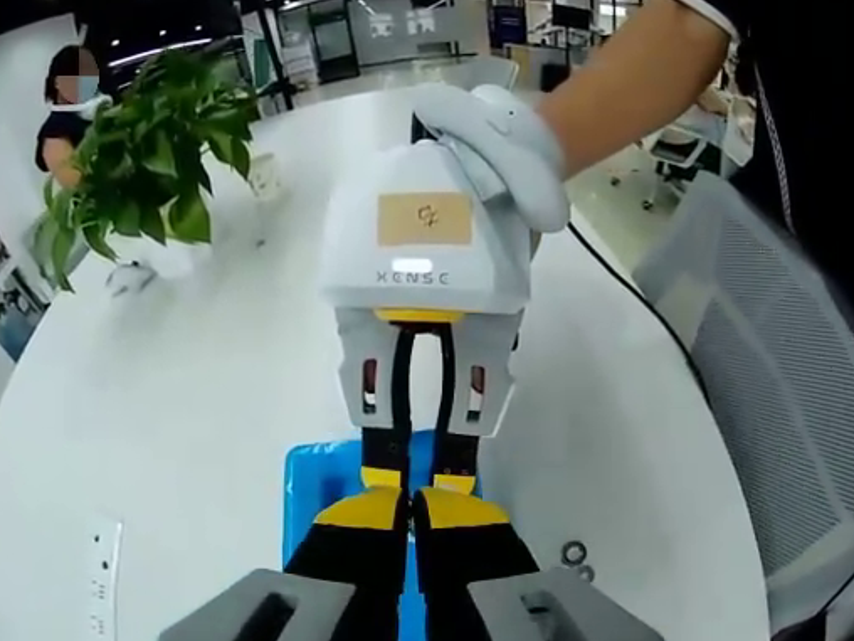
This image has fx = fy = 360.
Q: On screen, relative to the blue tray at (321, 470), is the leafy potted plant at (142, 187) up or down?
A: Up.
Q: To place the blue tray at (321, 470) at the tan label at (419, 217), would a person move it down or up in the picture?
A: Up.
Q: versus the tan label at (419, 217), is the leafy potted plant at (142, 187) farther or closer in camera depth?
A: Farther.
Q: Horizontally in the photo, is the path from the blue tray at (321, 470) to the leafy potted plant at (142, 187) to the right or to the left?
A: Left.
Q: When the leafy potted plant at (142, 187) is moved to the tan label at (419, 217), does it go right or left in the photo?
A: Right.
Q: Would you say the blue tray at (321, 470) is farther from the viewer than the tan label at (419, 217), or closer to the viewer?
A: Farther.
